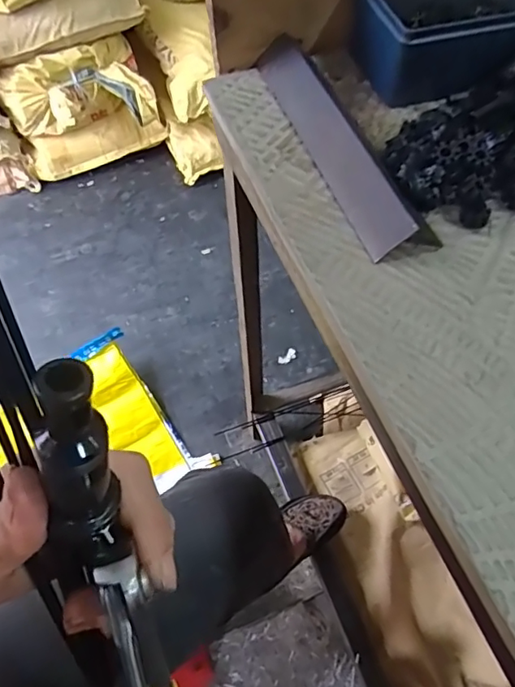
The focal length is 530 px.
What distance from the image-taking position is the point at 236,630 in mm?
937

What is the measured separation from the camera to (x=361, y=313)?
324mm

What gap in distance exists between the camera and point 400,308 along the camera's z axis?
0.33m

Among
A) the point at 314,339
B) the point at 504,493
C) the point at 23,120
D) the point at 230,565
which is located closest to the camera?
the point at 504,493

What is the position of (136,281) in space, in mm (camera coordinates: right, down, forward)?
(-325, -167, 1408)

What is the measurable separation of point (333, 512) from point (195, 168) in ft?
3.60

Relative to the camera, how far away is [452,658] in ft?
2.82

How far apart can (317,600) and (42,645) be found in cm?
66.4

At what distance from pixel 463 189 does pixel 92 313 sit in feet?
3.74

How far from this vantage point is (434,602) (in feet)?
2.80

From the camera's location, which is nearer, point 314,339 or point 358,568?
point 358,568

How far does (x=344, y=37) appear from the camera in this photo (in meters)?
0.47

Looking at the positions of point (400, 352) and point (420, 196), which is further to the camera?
point (420, 196)

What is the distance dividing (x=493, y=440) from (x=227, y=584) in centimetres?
25.4

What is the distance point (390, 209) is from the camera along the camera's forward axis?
1.128 ft

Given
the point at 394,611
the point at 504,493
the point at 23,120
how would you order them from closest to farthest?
the point at 504,493, the point at 394,611, the point at 23,120

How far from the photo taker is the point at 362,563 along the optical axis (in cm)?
88.7

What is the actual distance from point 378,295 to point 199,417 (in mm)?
889

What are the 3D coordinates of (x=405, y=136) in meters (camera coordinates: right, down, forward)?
(0.112, -0.156, 0.397)

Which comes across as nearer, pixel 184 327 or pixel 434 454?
pixel 434 454

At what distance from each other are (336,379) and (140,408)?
1.423 feet

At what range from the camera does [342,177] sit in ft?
1.25

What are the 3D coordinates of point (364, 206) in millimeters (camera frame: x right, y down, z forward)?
(73, -94, 361)
